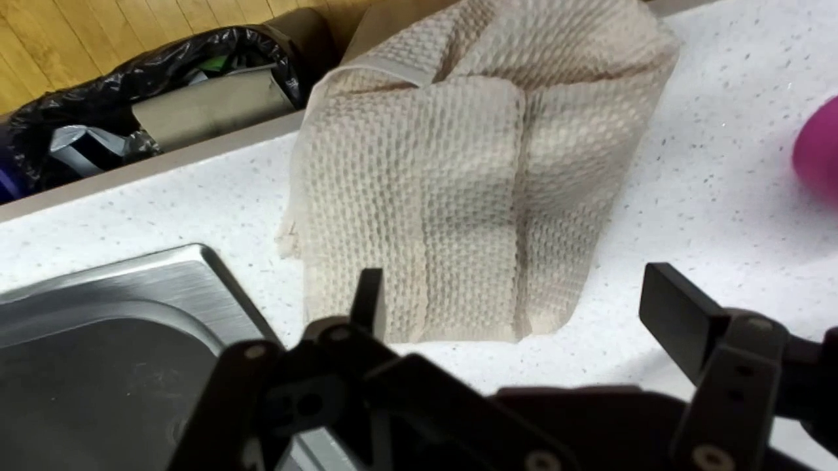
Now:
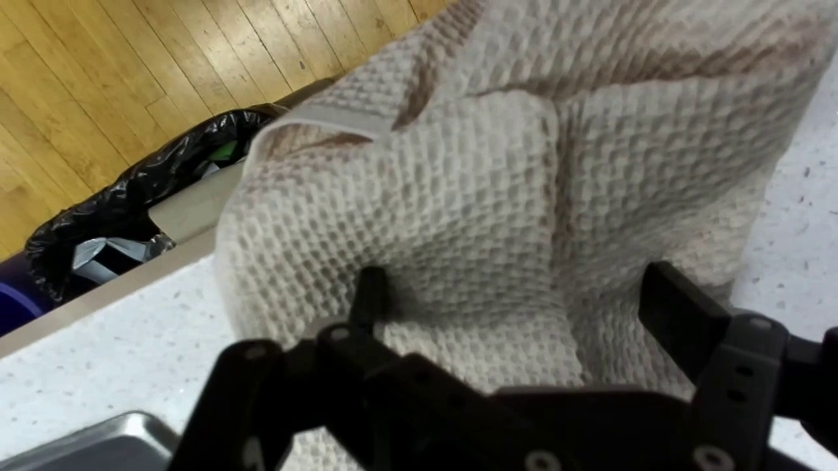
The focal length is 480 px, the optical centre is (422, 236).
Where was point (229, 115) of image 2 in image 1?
[232, 30]
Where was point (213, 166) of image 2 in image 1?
[202, 75]
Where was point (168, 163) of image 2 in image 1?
[166, 64]
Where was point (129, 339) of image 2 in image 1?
[208, 187]
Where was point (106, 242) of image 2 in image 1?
[86, 130]
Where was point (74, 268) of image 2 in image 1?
[52, 150]
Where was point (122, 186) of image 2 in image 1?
[116, 78]
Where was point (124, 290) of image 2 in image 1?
[209, 152]
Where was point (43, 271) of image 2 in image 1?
[22, 148]
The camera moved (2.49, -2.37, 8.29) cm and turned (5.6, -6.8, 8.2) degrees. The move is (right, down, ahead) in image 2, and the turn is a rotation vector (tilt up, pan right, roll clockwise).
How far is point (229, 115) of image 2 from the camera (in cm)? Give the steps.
Same point in image 1: (232, 30)
Lens distortion: small
Without the rotation = (232, 30) rotated by (-5.6, 6.8, -8.2) degrees = (278, 113)
Parallax in x = 278 - 229 = 49 px
Pixels from centre = 278 - 422 = -144 px
Depth = (focal length × move right - pixels from centre × move ahead) / parallax = (480 × 2.49 - (-144) × 8.29) / 49 = (1195.2 - (-1193.76)) / 49 = 2388.96 / 49 = 48.8 cm
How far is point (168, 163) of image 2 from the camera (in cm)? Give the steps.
Same point in image 1: (166, 64)
Lens distortion: small
Without the rotation = (166, 64) rotated by (-5.6, 6.8, -8.2) degrees = (224, 154)
Parallax in x = 224 - 168 = 56 px
Pixels from centre = 224 - 422 = -198 px
Depth = (focal length × move right - pixels from centre × move ahead) / parallax = (480 × 2.49 - (-198) × 8.29) / 56 = (1195.2 - (-1641.42)) / 56 = 2836.62 / 56 = 50.7 cm
